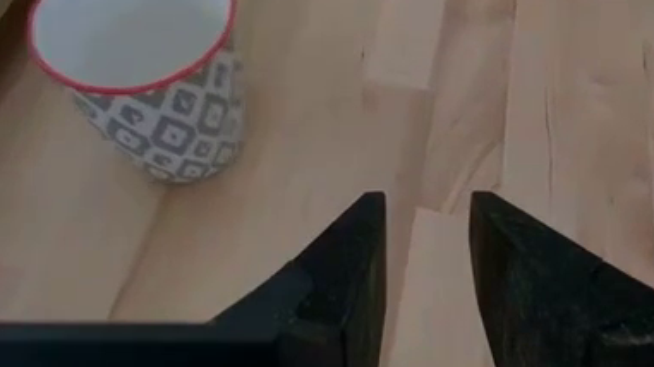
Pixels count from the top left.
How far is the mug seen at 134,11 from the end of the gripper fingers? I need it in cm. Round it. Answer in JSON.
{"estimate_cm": 22}
